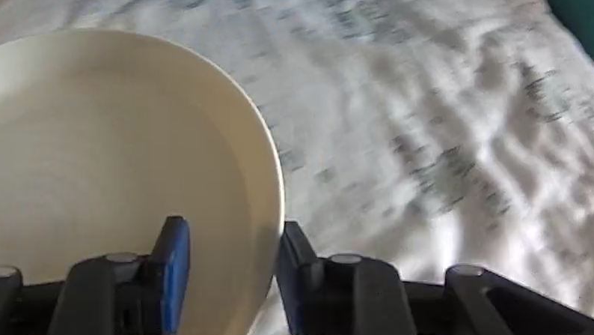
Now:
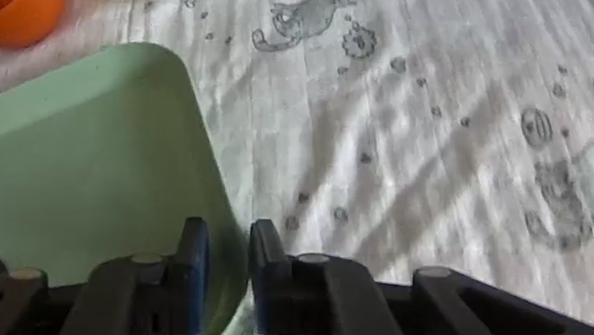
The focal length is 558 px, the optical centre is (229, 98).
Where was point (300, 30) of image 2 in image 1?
hidden
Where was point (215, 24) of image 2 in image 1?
hidden
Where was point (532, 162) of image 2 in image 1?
hidden
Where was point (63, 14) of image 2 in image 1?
out of view
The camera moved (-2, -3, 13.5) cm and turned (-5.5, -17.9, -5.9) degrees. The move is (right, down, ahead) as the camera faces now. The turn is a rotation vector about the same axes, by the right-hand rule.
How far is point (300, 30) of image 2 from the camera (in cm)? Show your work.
Match in image 1: hidden, so can't triangulate
Estimated depth: about 22.8 cm
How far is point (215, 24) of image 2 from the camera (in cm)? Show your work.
Match in image 1: hidden, so can't triangulate
Estimated depth: about 24.6 cm
